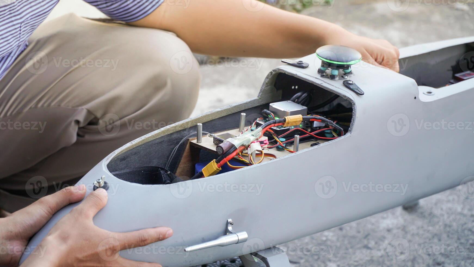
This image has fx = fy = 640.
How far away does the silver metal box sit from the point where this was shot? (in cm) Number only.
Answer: 99.3
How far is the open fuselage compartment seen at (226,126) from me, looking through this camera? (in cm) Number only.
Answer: 104.1
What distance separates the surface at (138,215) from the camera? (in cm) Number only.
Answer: 85.3
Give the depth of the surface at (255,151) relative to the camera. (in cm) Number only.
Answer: 95.4
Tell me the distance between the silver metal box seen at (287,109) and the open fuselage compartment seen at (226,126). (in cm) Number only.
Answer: 11.0
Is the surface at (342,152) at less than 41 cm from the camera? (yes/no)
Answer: No
